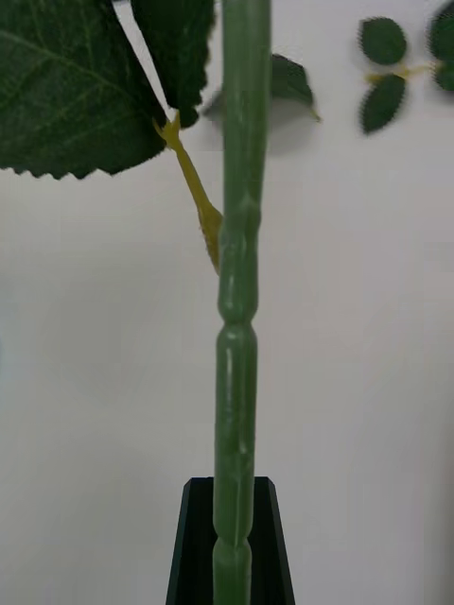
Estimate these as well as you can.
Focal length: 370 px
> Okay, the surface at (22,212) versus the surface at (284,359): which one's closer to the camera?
the surface at (284,359)
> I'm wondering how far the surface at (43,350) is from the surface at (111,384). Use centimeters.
Best guess: 9.2 centimeters.
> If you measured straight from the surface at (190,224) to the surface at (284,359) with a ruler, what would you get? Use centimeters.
The distance is about 14.4 centimeters.
